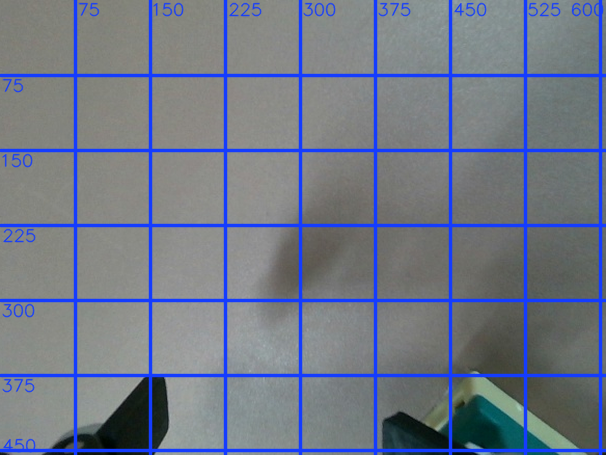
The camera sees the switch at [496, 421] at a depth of 134 mm.
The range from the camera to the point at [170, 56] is 173 mm.
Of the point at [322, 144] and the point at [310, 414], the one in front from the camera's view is the point at [322, 144].
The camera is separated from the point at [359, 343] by 169 mm.
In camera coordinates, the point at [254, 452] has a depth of 200 mm.
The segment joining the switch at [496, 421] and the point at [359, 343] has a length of 58 mm.
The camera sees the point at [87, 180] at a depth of 202 mm.
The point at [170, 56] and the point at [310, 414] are 171 mm apart.
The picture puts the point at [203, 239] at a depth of 185 mm.
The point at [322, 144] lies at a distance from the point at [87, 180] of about 123 mm.
